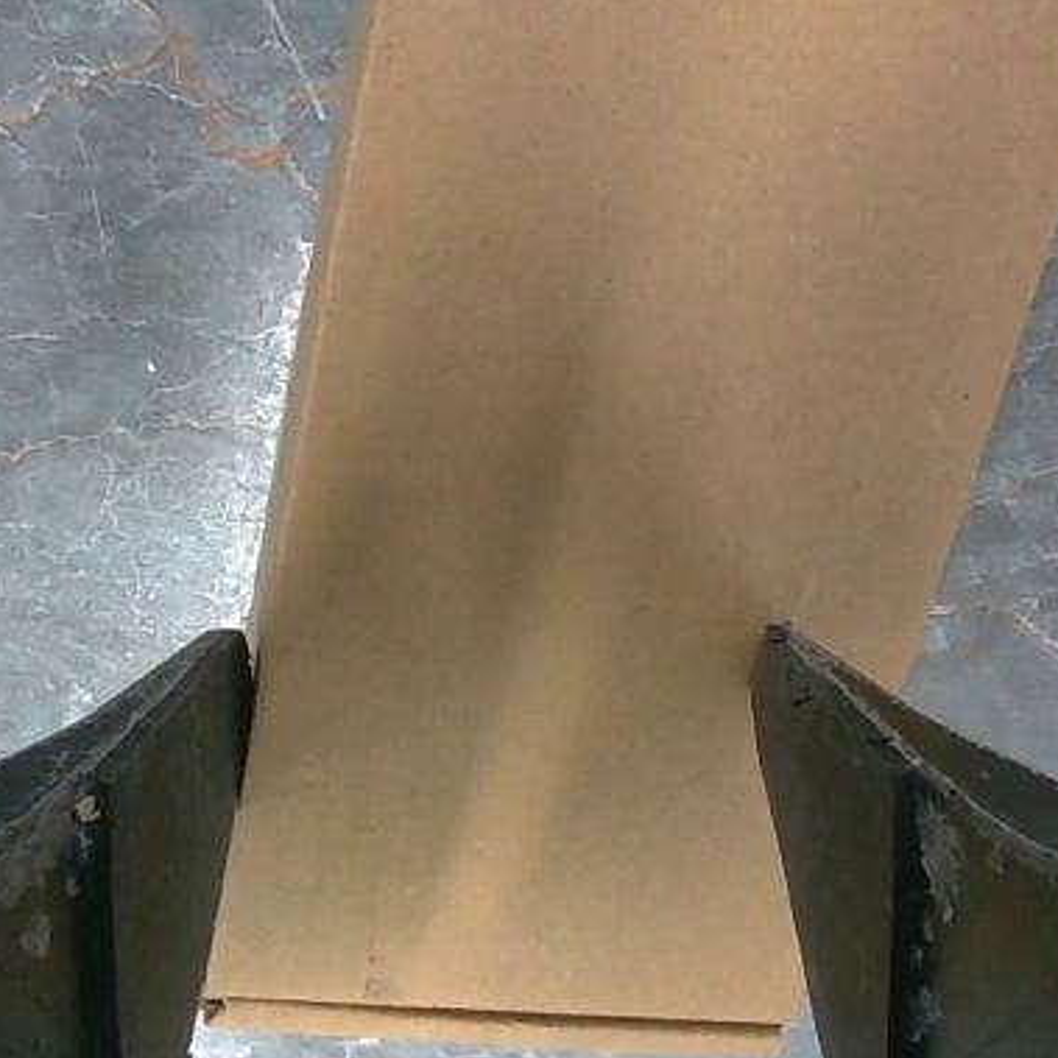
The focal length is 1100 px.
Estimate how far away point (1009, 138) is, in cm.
13.7
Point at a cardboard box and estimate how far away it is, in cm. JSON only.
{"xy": [710, 135], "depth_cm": 13.2}
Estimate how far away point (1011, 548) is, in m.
0.199
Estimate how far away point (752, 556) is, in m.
0.146
